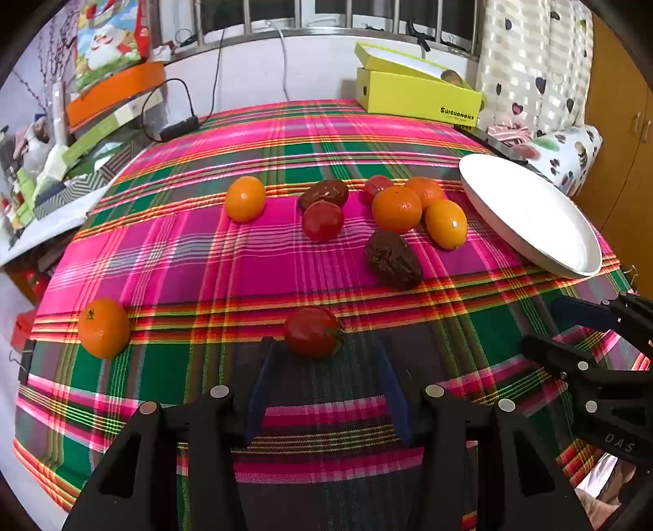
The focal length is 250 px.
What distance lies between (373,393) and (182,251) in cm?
16.8

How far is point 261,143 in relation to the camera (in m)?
0.31

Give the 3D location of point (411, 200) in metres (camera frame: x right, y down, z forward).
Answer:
(0.060, -0.054, 0.164)

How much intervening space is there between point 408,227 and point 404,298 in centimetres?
5.5

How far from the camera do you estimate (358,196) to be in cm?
21.4

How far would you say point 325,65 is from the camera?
1.700ft

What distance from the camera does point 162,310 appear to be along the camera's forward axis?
0.14 m

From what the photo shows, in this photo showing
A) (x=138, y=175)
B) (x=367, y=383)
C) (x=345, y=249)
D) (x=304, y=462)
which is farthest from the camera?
(x=138, y=175)

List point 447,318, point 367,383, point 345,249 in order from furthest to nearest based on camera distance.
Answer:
point 345,249 → point 447,318 → point 367,383

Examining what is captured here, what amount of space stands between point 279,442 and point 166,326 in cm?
9.8

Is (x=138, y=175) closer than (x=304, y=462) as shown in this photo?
No

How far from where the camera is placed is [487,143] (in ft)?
1.11

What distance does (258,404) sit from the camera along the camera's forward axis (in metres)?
0.08

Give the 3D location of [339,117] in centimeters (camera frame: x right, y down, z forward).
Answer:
(2.5, -29.2, 39.3)

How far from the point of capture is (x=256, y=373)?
3.35 inches

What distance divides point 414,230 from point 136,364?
216 mm

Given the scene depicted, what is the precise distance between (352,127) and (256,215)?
0.27 meters

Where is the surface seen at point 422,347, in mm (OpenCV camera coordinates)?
(52, 38, 125)

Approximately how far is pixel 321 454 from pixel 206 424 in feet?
0.19

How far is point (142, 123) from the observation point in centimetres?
41.8

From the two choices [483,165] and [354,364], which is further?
[483,165]

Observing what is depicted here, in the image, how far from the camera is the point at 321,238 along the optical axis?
0.17 metres

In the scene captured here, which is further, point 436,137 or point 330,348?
point 436,137
